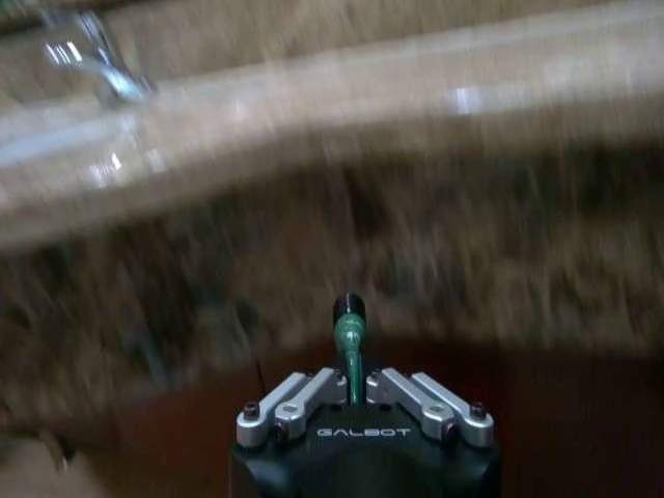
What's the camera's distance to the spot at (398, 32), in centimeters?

53.7 cm

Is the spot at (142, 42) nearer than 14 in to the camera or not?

No

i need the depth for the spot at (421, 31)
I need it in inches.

20.8 in

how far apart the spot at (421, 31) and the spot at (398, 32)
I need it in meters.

0.036 m

